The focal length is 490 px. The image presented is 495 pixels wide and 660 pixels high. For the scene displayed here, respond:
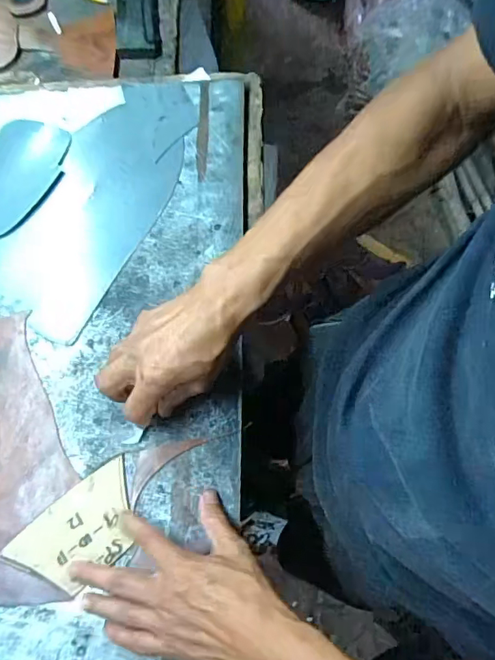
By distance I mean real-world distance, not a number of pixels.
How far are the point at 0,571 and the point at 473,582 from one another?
0.36 meters

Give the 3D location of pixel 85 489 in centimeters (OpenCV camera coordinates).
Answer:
(-14.6, 14.3, 42.5)

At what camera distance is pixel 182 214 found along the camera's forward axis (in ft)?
1.77

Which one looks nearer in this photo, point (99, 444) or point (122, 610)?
point (122, 610)

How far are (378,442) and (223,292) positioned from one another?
15.9 centimetres

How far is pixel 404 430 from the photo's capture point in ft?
1.07

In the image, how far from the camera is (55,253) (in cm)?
52.7

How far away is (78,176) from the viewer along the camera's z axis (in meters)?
0.56

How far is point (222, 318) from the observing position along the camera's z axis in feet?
1.25

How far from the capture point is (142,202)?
555mm

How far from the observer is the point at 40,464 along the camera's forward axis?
43.3 cm

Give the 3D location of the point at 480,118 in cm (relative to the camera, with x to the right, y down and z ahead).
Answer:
(15.4, -14.0, 34.7)

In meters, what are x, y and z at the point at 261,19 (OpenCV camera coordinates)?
(0.041, -1.043, 1.717)

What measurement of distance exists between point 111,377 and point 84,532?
0.14 meters

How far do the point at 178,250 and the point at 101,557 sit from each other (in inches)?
12.11

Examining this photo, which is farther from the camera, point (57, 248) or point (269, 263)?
point (57, 248)

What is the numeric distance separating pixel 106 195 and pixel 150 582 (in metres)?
0.41

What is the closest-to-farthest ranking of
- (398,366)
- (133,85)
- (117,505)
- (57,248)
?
1. (398,366)
2. (117,505)
3. (57,248)
4. (133,85)

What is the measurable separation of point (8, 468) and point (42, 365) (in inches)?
3.99

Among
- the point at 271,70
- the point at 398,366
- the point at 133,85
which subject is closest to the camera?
the point at 398,366

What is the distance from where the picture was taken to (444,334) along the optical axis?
307mm

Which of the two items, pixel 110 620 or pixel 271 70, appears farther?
pixel 271 70

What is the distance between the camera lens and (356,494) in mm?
408
